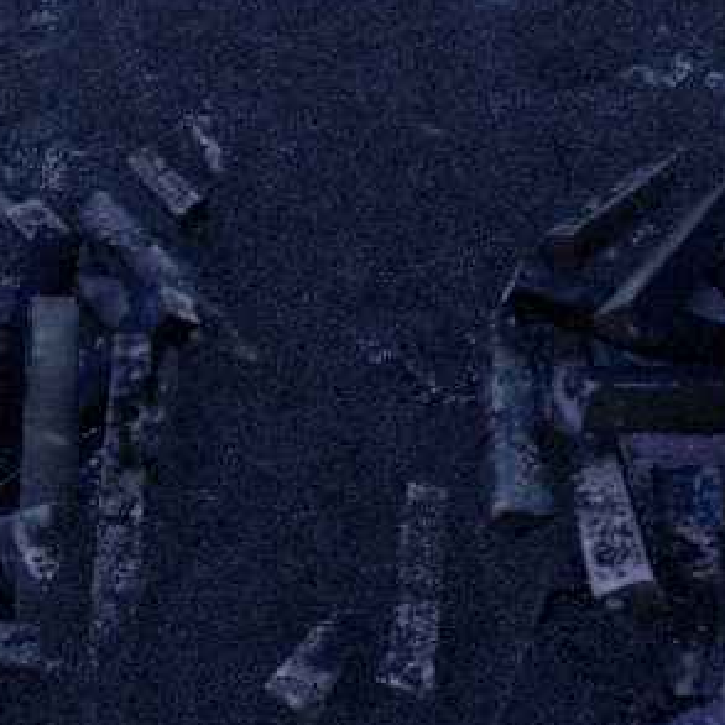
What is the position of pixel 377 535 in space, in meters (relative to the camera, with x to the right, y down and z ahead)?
(0.07, 0.63, 2.97)

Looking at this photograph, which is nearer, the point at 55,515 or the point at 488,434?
the point at 488,434

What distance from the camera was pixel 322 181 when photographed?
4.66 metres

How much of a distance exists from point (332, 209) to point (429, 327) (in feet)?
3.60

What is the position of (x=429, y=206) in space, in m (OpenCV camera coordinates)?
(0.34, -0.78, 3.88)

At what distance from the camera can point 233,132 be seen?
18.0ft

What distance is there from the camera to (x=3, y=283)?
4.75m

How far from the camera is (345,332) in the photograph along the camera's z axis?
3677 mm

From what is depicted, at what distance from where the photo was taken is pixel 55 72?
23.5 feet

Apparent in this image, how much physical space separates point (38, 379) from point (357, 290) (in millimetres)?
1491

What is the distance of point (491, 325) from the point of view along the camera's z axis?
353cm

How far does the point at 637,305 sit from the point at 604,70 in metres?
2.63

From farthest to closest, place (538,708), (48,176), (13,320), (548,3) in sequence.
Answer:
1. (48,176)
2. (548,3)
3. (13,320)
4. (538,708)

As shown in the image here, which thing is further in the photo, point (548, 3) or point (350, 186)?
point (548, 3)

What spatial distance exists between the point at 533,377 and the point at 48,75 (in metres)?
6.10

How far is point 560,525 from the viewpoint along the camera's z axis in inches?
104

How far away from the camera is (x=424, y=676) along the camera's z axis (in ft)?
8.04

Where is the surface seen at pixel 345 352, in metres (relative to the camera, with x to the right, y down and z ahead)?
(-0.06, -0.05, 3.58)

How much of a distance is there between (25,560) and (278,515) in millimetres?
1051

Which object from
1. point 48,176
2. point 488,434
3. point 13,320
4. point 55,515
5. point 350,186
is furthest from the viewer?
point 48,176

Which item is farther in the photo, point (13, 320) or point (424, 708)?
point (13, 320)

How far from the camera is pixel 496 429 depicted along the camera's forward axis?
2909mm

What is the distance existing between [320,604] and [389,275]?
162 cm
